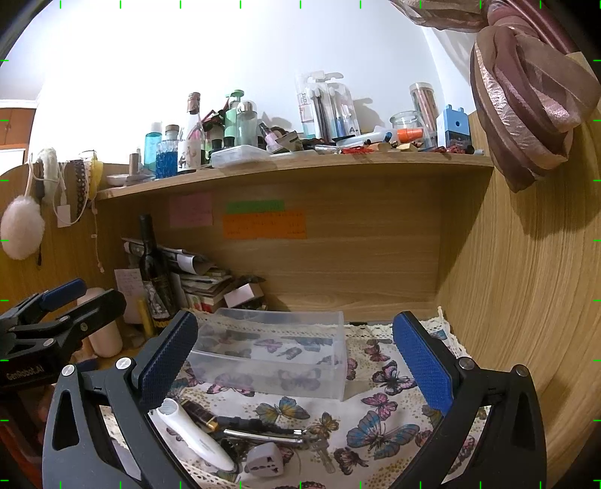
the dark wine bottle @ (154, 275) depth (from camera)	413 millimeters
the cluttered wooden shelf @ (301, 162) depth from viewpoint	282 millimeters
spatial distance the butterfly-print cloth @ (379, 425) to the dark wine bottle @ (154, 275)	478 millimeters
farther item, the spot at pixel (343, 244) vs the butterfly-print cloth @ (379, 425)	the spot at pixel (343, 244)
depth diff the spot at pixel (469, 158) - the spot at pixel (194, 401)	-55 millimeters
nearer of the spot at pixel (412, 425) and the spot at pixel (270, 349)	the spot at pixel (412, 425)
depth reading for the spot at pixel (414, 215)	460 millimeters
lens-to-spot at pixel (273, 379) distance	302 millimeters
